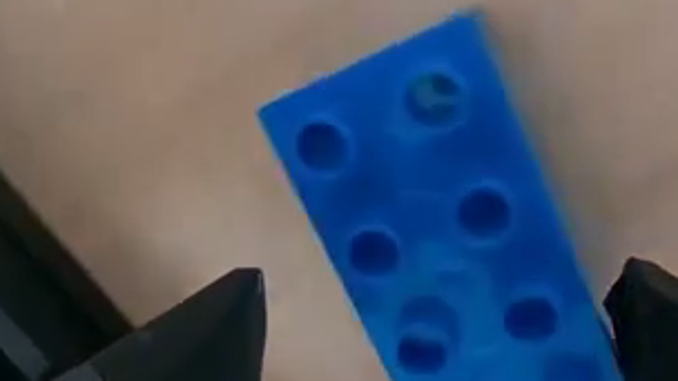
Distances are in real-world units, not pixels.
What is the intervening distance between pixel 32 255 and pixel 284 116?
0.060 m

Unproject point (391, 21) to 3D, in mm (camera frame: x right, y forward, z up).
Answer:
(8, 111, 26)

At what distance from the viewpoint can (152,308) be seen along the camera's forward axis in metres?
0.138

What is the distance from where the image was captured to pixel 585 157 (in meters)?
0.113

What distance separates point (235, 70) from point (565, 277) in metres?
0.061

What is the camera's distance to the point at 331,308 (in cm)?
13.0

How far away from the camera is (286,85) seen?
11.8 cm

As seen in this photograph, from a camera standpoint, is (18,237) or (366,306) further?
(18,237)

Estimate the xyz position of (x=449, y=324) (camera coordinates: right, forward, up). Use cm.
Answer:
(1.6, 10.5, -1.9)

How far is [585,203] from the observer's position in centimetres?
11.5

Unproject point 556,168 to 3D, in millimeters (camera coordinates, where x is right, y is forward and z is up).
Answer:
(35, 114, 4)

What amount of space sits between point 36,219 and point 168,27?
0.149ft

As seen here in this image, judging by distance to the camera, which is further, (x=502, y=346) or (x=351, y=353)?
(x=351, y=353)

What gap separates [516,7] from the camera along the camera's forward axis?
0.107 meters

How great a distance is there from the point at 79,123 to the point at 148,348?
62 millimetres

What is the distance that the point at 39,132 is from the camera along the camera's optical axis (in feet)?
0.424

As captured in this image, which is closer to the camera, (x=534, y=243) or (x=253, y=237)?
(x=534, y=243)

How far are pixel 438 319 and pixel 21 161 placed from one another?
80mm

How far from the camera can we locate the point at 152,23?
0.389ft

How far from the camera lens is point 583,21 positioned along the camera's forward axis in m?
0.106
